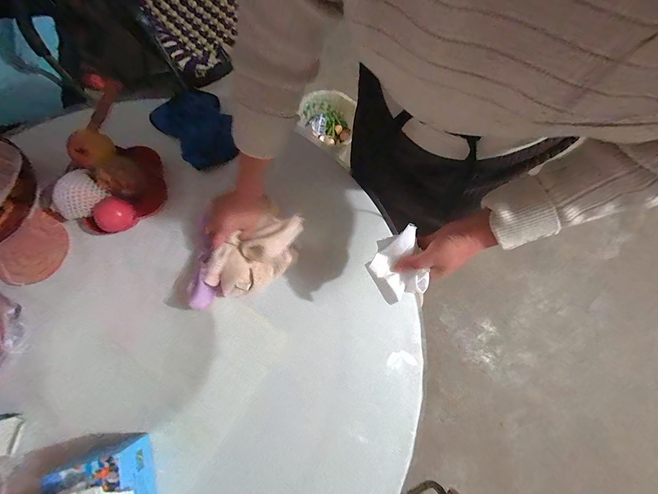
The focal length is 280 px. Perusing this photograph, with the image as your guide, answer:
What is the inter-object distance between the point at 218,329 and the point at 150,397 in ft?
0.545

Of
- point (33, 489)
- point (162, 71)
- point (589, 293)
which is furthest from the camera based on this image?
point (162, 71)

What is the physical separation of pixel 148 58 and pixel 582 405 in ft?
8.112

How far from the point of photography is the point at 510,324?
1177mm

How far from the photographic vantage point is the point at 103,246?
57.6 centimetres

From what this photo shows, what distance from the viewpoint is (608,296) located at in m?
1.240

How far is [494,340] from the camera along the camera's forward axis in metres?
1.161

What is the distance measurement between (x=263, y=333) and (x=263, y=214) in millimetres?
239

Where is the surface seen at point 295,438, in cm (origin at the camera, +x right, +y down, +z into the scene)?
(-6.2, 35.4, 52.3)

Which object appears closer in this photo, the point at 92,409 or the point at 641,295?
the point at 92,409

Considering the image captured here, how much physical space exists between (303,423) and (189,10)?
54.17 inches

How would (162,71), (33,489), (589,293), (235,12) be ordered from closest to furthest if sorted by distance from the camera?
(33,489), (235,12), (589,293), (162,71)

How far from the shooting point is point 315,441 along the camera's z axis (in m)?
0.526

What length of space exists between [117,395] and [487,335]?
1235 millimetres

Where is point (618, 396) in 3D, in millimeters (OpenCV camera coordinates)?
(1170, 601, 1142)

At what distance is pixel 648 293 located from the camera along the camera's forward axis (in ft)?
4.135

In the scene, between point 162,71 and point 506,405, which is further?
point 162,71

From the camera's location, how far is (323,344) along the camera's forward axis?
589mm

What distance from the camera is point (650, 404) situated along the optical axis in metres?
1.139

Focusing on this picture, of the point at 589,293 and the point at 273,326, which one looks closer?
the point at 273,326

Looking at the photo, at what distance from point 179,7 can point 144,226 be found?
94.6 centimetres

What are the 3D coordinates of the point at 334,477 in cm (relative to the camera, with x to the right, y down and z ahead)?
(0.9, 41.2, 50.7)

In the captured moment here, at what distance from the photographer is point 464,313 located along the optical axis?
1212 millimetres
